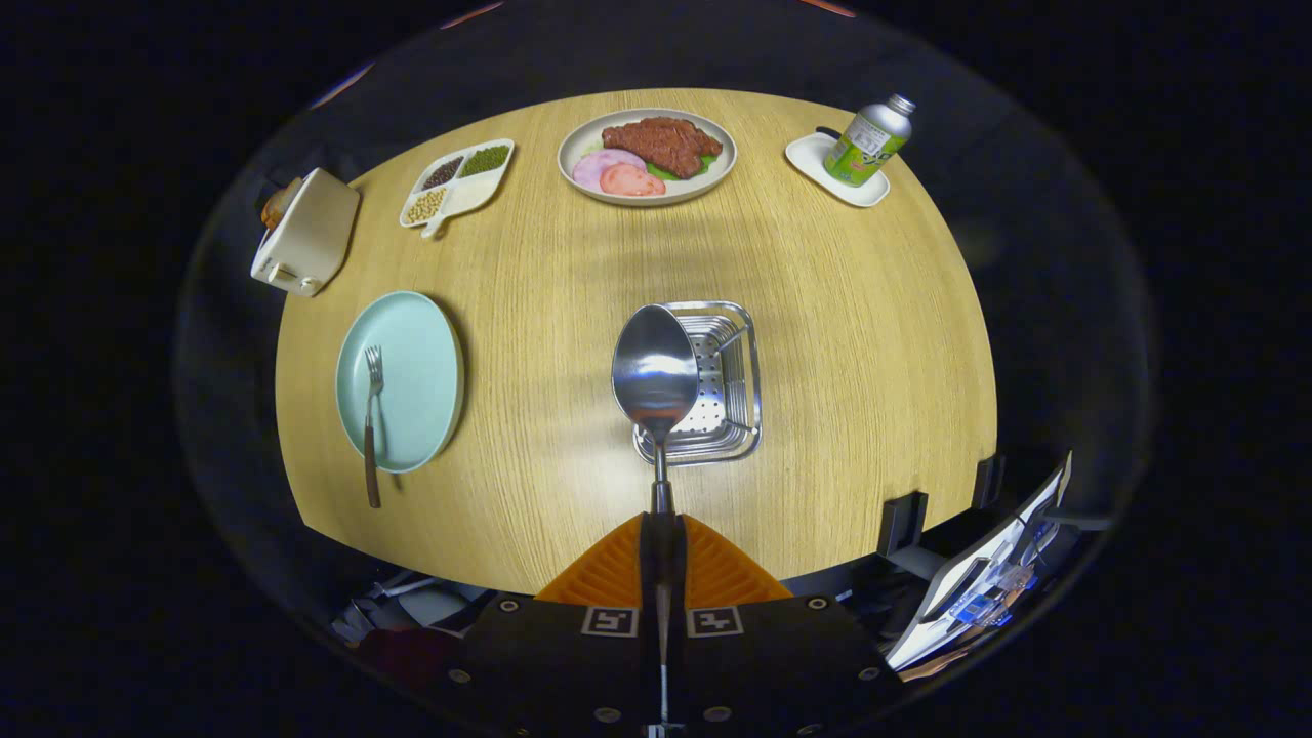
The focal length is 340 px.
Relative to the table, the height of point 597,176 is 0.019 meters.
